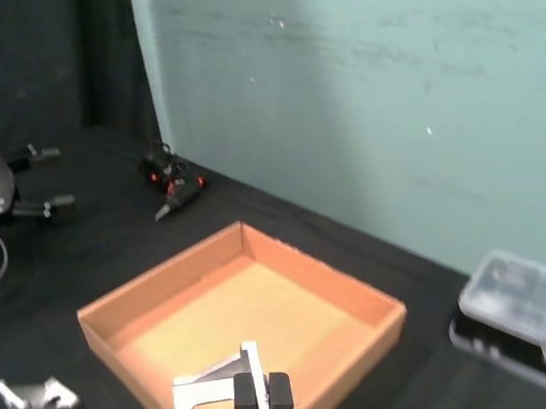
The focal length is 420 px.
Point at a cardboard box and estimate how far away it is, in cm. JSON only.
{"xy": [241, 285], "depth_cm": 44.4}
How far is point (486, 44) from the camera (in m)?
0.563
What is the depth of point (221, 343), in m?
0.380
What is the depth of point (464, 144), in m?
0.638
